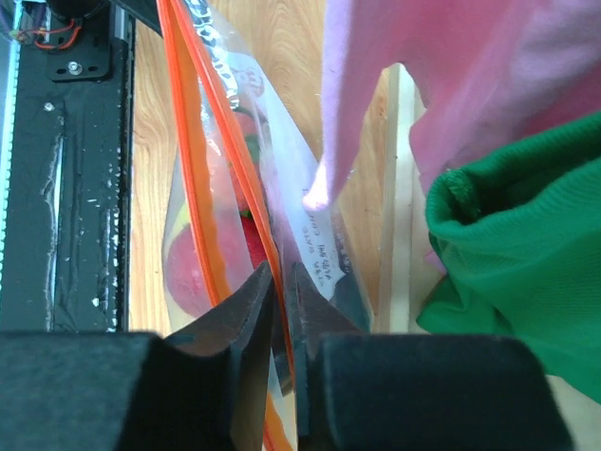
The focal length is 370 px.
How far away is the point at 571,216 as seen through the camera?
8.2 cm

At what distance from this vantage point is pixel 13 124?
39.7cm

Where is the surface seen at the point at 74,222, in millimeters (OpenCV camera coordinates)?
(-234, -3, 378)

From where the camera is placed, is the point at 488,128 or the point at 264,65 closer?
the point at 488,128

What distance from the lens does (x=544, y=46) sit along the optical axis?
0.311ft

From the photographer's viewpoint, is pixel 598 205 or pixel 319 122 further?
pixel 319 122

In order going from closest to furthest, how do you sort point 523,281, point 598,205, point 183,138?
point 598,205 → point 183,138 → point 523,281

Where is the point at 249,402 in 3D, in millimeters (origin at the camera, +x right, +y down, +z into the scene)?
(-10, 34, 71)

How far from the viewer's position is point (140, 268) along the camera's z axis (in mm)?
369

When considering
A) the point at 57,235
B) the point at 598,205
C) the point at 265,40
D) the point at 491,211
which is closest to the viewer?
the point at 598,205

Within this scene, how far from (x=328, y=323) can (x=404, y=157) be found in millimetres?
275

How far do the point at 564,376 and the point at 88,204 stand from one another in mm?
472

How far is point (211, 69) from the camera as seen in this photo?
142 millimetres

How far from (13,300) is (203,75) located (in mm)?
357

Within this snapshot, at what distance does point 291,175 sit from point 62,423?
0.14 m

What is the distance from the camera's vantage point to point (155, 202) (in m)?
0.38

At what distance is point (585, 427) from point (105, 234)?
19.20 inches

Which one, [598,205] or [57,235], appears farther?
[57,235]

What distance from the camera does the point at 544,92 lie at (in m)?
0.10

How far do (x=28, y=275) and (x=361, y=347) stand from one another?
1.432ft

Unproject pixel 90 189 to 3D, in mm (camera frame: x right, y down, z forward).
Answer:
(-221, -38, 385)

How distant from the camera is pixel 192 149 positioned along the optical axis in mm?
144

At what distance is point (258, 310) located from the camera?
95mm
